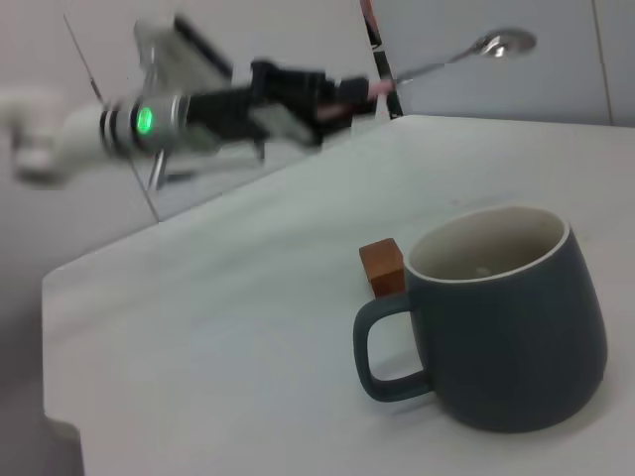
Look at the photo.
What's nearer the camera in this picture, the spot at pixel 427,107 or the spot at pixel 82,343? The spot at pixel 82,343
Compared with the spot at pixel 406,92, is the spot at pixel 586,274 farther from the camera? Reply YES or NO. NO
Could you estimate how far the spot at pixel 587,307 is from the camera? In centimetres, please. Approximately 29.2 cm
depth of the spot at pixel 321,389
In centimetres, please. Approximately 38.6 cm
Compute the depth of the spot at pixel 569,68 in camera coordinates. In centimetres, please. Approximately 66.8 cm
